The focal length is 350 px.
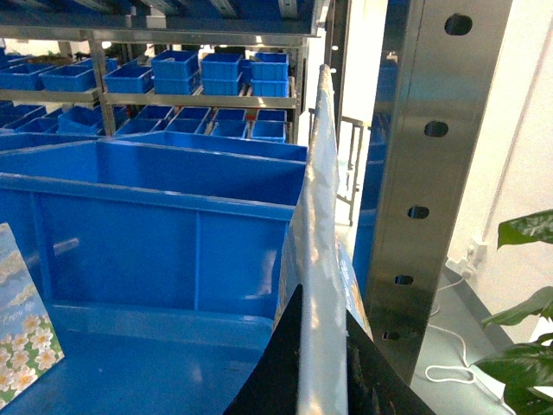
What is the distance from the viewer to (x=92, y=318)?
0.417 metres

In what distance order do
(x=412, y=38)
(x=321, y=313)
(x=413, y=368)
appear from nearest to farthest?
(x=321, y=313)
(x=412, y=38)
(x=413, y=368)

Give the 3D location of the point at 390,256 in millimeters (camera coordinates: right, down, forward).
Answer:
(70, 27, 223)

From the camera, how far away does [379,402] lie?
61 mm

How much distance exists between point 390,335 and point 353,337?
0.648 ft

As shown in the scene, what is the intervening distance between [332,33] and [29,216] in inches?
27.09

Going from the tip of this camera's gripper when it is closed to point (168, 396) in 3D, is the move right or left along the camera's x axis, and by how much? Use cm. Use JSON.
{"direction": "left", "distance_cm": 12.1}

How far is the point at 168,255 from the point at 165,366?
12.0cm

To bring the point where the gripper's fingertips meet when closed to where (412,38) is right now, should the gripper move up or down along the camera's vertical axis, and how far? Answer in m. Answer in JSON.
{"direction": "up", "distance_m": 0.110}

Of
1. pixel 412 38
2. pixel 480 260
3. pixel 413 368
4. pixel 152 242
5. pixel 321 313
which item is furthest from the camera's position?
pixel 480 260

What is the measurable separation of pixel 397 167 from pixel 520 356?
97.4cm

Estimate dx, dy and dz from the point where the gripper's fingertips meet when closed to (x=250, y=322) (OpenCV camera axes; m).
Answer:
(-0.047, 0.105, 0.311)

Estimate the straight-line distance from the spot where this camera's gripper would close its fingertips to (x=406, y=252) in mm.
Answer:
139

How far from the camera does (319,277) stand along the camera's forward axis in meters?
0.086

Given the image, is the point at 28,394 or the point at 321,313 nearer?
the point at 321,313

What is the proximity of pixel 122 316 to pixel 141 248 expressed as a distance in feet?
0.290

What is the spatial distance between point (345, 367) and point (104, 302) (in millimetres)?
438

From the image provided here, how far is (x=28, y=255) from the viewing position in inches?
16.36

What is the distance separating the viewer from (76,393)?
330 millimetres

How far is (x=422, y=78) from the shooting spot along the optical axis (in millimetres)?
177

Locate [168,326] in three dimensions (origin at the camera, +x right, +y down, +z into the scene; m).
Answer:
(-0.135, 0.134, 0.414)

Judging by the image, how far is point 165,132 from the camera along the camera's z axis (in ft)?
3.294

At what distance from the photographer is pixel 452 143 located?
0.189m

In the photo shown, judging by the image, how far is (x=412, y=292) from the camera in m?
0.235

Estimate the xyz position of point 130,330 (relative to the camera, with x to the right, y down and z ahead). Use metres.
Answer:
(-0.181, 0.139, 0.415)

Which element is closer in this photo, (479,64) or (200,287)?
(479,64)

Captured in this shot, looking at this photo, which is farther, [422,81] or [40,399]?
[40,399]
